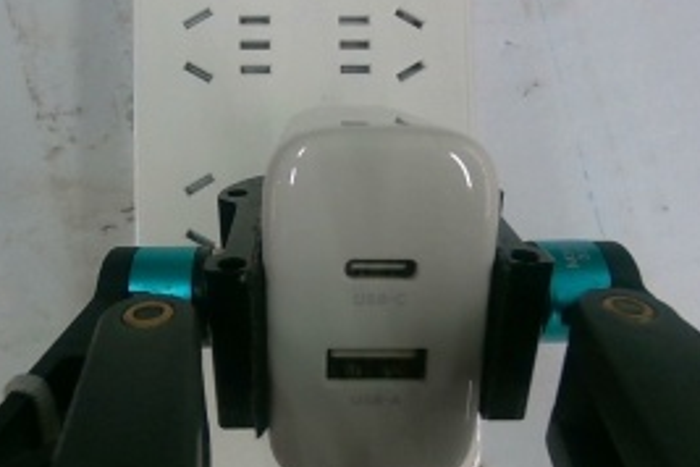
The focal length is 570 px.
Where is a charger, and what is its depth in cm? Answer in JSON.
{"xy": [373, 300], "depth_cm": 9.2}
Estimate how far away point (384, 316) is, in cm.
9.2
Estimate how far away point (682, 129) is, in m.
0.179
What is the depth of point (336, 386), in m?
0.095
